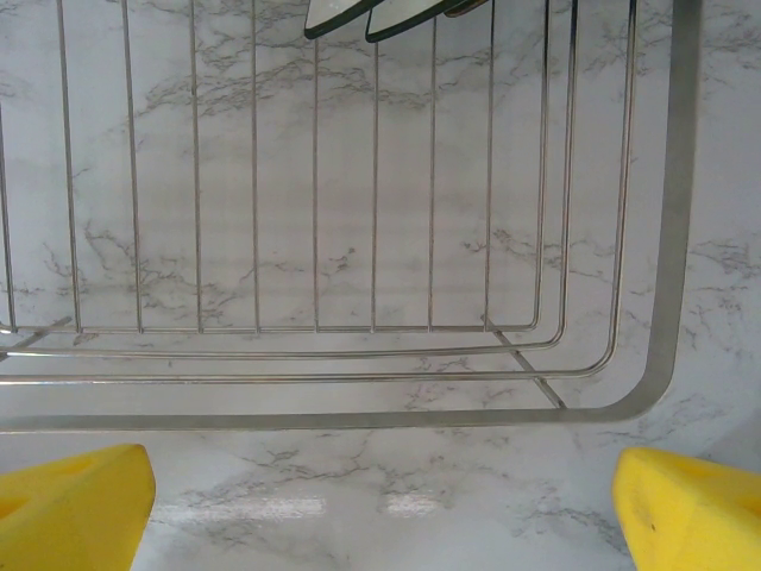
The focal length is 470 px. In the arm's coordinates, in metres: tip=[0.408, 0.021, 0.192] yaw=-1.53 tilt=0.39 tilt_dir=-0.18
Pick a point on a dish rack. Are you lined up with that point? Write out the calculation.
Dish rack: at (73, 326)
Spot straight below the gripper: (357, 336)
Gap right in the image: about -0.159 m
Gap up in the image: about 0.006 m
Image right, in the arm's axes = (cos(yaw), sin(yaw)) = (cos(-1.53), sin(-1.53)) = (0.041, -0.999)
Image up, in the arm's axes = (-sin(yaw), cos(yaw)) = (0.999, 0.041)
Move = gap right * image right + gap up * image up = -0.159 * (0.041, -0.999) + 0.006 * (0.999, 0.041) = (-0.001, 0.159) m
Goal = tip + move = (0.408, 0.021) + (-0.001, 0.159) = (0.407, 0.180) m
Distance to move = sqrt((-0.001)^2 + 0.159^2) = 0.159 m
Lined up (within 0.02 m)? 0.159 >= 0.02, so no
